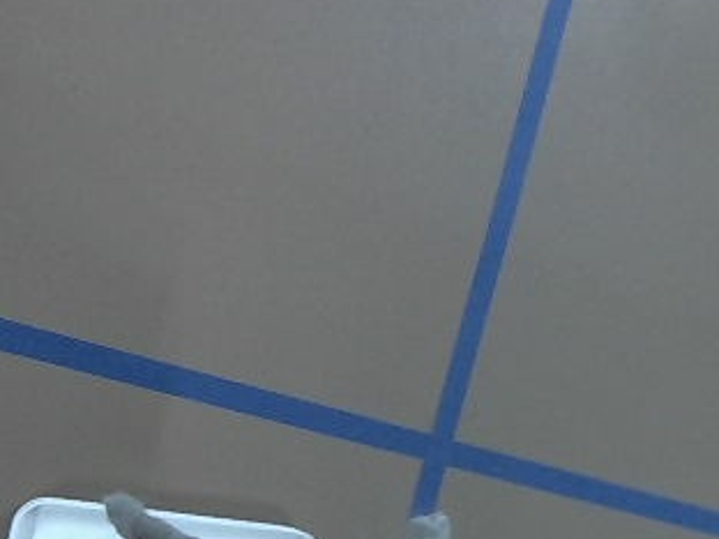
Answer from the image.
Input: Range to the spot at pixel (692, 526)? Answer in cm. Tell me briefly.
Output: From the lens, the spot at pixel (692, 526) is about 44.8 cm away.
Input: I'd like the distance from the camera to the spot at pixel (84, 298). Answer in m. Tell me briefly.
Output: The depth of the spot at pixel (84, 298) is 0.344 m.
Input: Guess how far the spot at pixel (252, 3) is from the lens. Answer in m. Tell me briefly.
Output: Seen from the camera, the spot at pixel (252, 3) lies at a depth of 0.371 m.
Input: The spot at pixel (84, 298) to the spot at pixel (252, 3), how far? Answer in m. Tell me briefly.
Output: From the spot at pixel (84, 298) to the spot at pixel (252, 3) it is 0.115 m.
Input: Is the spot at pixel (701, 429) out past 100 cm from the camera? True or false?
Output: false
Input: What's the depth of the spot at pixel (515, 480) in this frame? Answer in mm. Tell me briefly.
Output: The camera sees the spot at pixel (515, 480) at a depth of 412 mm.
